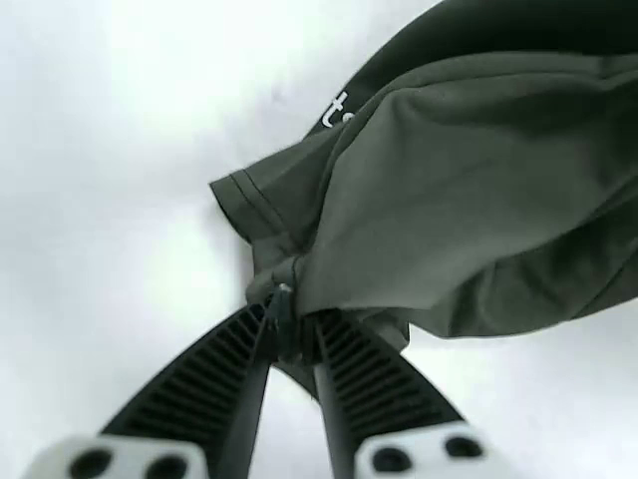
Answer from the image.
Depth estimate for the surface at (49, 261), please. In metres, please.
About 0.268 m
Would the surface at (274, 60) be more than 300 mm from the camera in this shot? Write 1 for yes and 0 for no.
0
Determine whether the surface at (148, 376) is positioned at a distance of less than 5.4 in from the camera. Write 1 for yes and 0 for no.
0
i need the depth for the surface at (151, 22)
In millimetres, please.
About 232 mm
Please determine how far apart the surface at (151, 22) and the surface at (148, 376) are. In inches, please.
About 7.9 in
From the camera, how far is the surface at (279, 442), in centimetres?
About 27.1 cm
